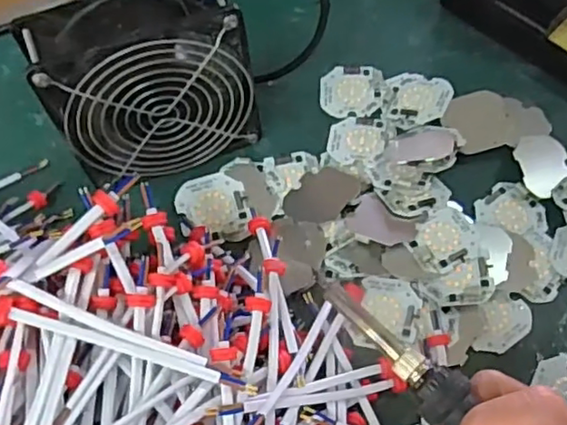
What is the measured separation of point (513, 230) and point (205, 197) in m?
0.21

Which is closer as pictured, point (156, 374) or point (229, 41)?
point (156, 374)

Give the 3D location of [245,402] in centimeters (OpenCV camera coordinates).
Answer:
(-1.8, 9.7, 30.5)

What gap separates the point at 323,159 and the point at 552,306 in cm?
18.6

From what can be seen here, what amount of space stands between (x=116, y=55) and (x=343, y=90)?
0.18 meters

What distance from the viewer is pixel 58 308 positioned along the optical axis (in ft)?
0.98

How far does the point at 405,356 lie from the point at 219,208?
0.699ft

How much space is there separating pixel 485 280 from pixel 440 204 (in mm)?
61

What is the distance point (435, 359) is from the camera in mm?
358

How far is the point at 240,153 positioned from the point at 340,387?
188mm

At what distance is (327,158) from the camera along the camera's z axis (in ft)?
1.46

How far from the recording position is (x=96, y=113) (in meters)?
0.38

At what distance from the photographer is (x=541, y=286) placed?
1.259 feet

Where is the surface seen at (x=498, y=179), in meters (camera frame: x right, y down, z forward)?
(0.153, -0.022, 0.426)

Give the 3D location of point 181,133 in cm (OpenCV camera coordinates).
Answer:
(-6.3, -4.9, 41.8)

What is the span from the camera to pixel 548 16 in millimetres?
459

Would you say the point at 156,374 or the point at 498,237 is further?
the point at 498,237

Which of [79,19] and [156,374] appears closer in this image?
[156,374]

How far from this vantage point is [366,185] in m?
0.43

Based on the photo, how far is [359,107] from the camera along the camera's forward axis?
1.528 ft

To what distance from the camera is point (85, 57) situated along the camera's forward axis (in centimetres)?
34.9
